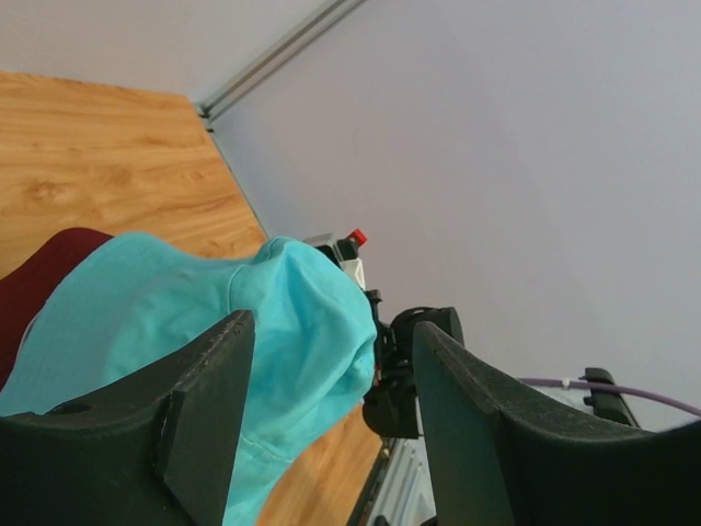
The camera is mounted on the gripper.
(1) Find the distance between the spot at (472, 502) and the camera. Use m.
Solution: approximately 0.082 m
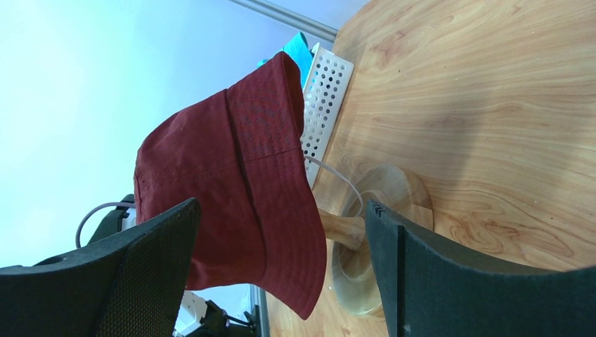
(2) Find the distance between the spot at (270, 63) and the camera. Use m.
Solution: approximately 0.201 m
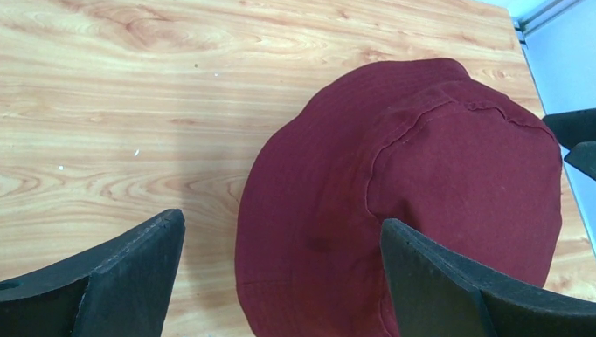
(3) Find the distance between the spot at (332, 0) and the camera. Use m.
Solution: approximately 0.533 m
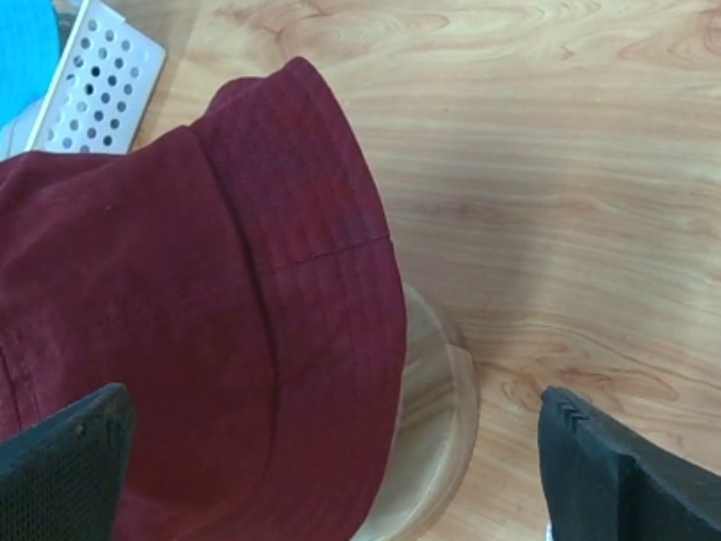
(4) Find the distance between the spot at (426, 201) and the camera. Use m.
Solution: approximately 0.432 m
